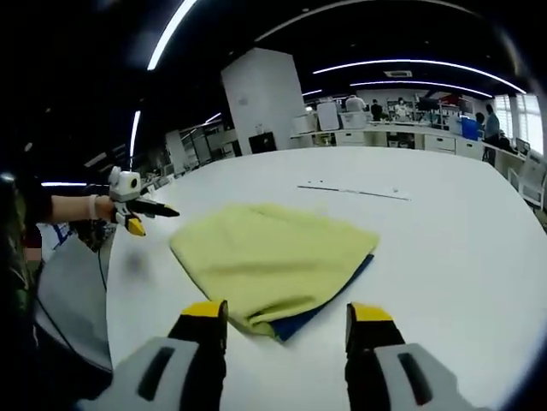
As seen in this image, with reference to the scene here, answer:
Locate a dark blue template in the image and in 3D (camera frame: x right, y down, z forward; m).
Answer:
(293, 324), at (0.009, 0.097, 0.147)

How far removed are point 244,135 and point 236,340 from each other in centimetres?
330.3

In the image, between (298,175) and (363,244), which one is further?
(298,175)

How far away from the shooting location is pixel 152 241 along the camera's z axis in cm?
39.9

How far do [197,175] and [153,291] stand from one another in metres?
1.207

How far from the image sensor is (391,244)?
0.215 metres

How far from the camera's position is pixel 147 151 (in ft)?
13.438

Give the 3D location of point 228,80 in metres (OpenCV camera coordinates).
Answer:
(-1.036, -2.602, 2.526)

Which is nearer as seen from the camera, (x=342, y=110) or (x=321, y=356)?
(x=321, y=356)

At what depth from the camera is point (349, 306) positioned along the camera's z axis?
9.4 centimetres

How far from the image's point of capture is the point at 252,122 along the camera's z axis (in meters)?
2.711

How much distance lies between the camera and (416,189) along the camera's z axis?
1.093 feet

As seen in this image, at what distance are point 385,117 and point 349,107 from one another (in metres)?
1.799

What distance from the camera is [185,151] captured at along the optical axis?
4781 mm

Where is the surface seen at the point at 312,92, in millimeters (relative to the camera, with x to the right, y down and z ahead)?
(931, -4123, 4813)

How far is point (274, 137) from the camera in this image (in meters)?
2.653

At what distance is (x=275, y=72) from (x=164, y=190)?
272.4 cm

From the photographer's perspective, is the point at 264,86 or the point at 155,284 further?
the point at 264,86
